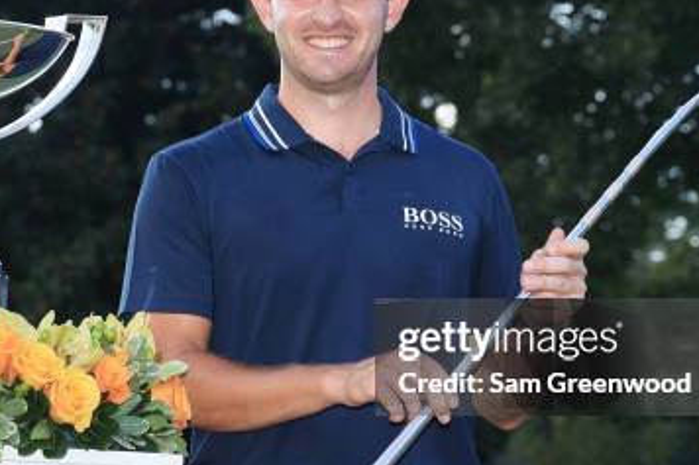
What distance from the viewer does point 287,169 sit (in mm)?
8991

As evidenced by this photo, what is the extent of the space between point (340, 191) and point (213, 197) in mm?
299

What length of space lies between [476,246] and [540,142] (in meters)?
22.2

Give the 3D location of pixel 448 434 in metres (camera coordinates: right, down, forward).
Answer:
(0.22, 0.46, 8.86)

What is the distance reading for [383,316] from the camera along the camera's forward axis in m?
8.41

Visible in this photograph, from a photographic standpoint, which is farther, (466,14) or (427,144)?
(466,14)

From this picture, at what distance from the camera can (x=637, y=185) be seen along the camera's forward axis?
32.2 m

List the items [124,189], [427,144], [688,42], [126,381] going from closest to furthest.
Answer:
[126,381]
[427,144]
[688,42]
[124,189]

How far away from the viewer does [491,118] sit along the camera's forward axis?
31.2m

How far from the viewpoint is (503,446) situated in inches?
1539

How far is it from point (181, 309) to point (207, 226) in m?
0.23

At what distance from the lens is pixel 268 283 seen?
8.73 m

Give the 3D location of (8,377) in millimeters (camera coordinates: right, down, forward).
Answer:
(-646, 276, 7401)

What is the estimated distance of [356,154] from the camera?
29.9 feet

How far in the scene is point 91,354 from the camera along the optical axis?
7587 millimetres

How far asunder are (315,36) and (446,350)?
3.52ft

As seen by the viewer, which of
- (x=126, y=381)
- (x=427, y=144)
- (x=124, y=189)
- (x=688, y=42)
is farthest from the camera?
(x=124, y=189)

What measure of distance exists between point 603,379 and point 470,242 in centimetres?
88

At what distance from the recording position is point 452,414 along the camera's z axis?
8.34 m

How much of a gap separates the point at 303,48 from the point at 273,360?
765mm

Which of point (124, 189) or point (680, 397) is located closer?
point (680, 397)

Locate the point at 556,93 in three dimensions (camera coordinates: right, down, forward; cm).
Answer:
(166, -112, 3132)
